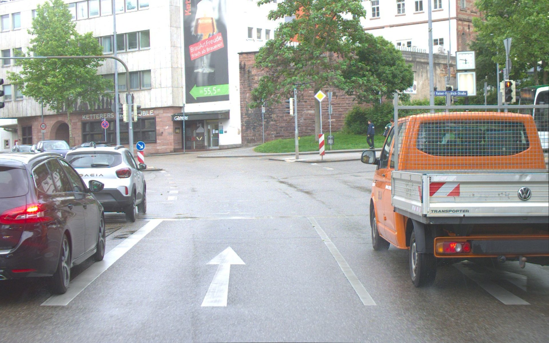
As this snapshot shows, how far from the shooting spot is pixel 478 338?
26.8ft

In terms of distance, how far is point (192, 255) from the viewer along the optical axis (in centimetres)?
1348

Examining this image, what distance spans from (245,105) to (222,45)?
17.8 ft

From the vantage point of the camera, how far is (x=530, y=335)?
322 inches

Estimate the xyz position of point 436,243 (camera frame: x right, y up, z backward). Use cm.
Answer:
(155, -71, -927)

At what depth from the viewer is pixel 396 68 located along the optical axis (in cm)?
6391

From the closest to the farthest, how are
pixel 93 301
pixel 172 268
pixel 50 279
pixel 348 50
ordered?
pixel 50 279 < pixel 93 301 < pixel 172 268 < pixel 348 50

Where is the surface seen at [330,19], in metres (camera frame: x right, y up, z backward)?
(3.56, 9.13, -60.46)

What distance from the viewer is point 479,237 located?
924 cm

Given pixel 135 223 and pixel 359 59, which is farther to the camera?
pixel 359 59

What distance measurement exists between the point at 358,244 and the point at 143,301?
5.68m

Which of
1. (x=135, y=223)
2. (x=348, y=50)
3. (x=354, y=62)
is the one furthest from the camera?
(x=348, y=50)

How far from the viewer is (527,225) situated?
356 inches

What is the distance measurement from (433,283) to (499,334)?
1.19 meters

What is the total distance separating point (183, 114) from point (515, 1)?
3845cm

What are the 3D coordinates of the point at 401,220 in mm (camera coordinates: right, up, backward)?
(1544, -621, -11708)

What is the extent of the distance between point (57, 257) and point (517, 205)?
4.32m

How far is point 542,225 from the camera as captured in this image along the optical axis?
29.7 feet

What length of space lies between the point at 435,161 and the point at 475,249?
7.02ft

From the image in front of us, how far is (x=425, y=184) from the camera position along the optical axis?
933 centimetres

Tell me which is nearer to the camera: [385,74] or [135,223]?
[135,223]

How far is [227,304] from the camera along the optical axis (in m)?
9.70

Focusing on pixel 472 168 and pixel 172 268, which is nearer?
pixel 472 168
